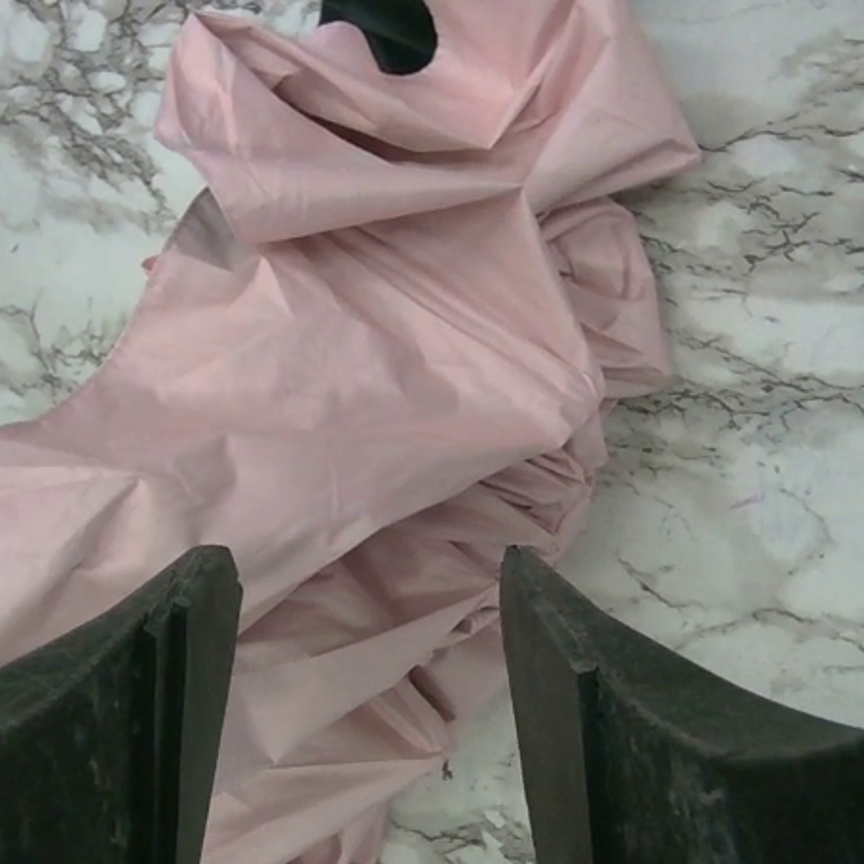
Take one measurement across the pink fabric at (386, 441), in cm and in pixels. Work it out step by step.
Physical size ≈ 15.0 cm
Endpoints: (138, 308), (566, 538)
Size in pixels = √((566 - 138)² + (538 - 308)²) = 486 px
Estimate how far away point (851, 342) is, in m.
0.27
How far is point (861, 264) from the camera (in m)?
0.27
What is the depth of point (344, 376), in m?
0.23
